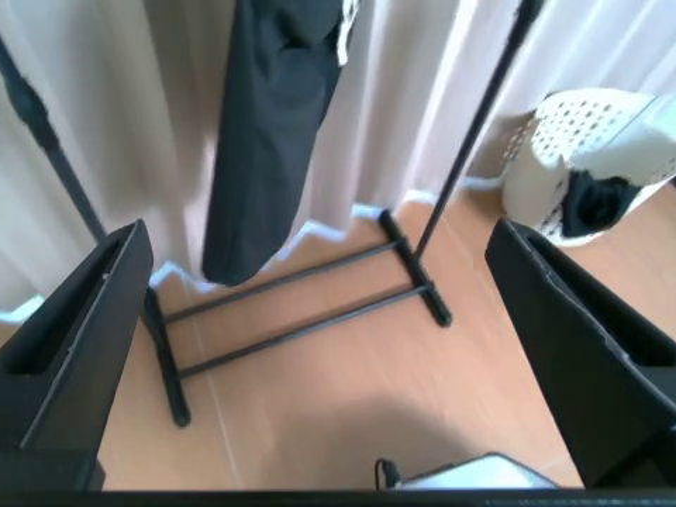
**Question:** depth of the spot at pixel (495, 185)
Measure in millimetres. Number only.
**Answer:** 1619

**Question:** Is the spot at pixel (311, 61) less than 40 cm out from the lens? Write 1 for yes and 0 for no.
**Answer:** 0

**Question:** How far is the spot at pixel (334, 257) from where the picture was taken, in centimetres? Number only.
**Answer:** 142.2

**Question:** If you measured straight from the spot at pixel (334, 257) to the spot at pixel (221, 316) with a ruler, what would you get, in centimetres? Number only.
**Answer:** 38.5

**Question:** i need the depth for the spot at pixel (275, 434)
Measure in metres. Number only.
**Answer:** 1.124

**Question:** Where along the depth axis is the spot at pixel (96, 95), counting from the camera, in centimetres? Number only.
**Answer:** 77.1

